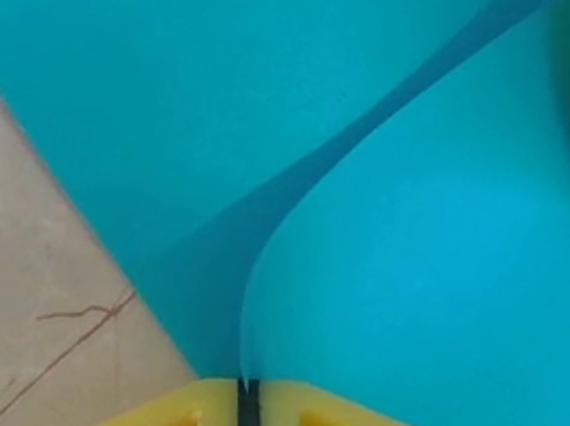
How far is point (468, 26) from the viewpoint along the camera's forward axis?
97 mm

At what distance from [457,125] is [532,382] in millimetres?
32

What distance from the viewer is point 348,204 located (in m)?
0.096

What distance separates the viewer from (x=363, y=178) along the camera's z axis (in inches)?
3.77

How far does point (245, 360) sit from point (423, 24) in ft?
0.140

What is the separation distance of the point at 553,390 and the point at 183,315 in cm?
4.6

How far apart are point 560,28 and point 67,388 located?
0.228ft

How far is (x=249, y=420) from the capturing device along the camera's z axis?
81 millimetres

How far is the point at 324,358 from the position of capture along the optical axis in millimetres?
98

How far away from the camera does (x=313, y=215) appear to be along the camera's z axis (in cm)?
9.5

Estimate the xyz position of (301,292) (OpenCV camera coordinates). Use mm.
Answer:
(2, 9, 96)

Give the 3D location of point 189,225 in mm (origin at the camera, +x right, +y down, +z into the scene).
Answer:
(-10, 1, 92)

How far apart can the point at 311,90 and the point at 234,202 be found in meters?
0.015

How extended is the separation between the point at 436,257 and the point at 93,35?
1.81 inches

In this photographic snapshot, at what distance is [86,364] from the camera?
9.3 cm

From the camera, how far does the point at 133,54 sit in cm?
8.8

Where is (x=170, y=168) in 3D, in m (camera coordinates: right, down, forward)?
(-0.012, -0.005, 0.091)

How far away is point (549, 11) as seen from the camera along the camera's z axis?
9.9 centimetres
